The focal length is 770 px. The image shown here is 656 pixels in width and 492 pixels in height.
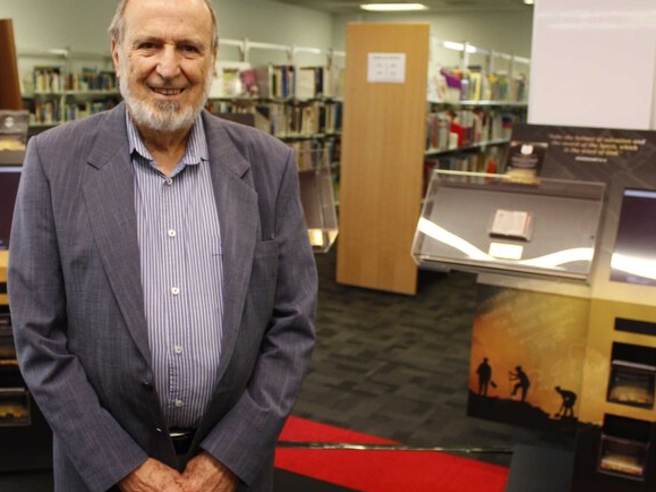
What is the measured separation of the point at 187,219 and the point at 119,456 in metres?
0.45

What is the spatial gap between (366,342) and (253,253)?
3559 millimetres

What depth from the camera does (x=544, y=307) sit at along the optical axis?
279 centimetres

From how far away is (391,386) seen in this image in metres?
4.20

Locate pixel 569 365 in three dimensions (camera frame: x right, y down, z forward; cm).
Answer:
(86, 43, 279)

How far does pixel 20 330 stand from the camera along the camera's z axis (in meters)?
1.38

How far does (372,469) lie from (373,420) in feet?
2.02

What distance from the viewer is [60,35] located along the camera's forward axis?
909cm

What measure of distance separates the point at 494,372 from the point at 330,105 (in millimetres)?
6835

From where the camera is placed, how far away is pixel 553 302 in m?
2.77

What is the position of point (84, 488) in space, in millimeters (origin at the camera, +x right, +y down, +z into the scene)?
(-461, 458, 1443)

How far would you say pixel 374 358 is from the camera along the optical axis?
183 inches

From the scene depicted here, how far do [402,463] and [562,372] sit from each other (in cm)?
78

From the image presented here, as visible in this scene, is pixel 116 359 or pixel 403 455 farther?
pixel 403 455

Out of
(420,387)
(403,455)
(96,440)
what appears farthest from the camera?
(420,387)

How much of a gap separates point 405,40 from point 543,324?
11.4 feet

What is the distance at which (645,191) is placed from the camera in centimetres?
264

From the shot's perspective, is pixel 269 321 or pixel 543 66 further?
pixel 543 66

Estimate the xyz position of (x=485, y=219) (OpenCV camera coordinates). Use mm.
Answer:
(564, -95, 2799)

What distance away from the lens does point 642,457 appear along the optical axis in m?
2.66

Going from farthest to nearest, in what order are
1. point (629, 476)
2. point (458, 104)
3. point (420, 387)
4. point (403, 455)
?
1. point (458, 104)
2. point (420, 387)
3. point (403, 455)
4. point (629, 476)

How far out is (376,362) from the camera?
15.0 ft

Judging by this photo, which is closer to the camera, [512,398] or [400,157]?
[512,398]
